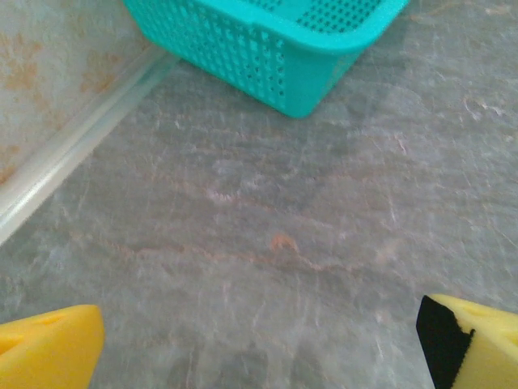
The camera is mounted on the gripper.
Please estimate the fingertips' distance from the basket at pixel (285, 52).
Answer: It's 16.7 centimetres.
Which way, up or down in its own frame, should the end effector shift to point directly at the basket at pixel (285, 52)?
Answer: The gripper should go up.
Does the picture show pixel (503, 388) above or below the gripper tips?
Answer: Pixel (503, 388) appears below the gripper tips in the picture.
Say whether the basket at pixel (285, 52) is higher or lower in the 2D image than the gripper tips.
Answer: The basket at pixel (285, 52) is higher in the 2D image.
